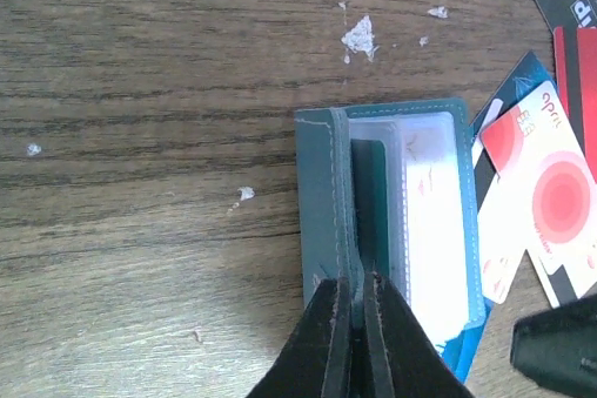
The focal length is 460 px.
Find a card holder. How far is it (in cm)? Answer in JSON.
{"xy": [386, 170], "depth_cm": 11.3}
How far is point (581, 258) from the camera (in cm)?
24.6
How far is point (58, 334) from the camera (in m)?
0.145
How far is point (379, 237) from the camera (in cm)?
11.5
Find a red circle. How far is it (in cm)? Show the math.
Position in the image: (563, 196)
Endpoints: (556, 243), (569, 153)
Size in the image = √((569 - 556)² + (243 - 153)²) = 91 px
True size ≈ 4.8 cm
Distance from the camera = focal length · true size / size in the image = 460 · 4.8 / 91 = 24.3 cm
